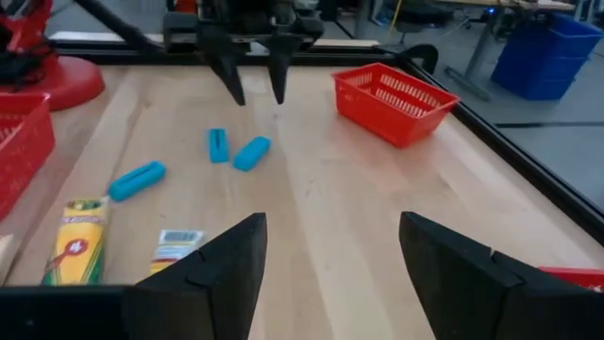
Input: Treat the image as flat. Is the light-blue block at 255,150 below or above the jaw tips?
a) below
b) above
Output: b)
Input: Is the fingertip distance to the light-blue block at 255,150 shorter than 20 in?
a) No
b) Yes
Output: b)
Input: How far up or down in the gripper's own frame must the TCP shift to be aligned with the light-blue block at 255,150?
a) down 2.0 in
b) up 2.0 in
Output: a)
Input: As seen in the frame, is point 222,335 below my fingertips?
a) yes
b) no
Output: a)
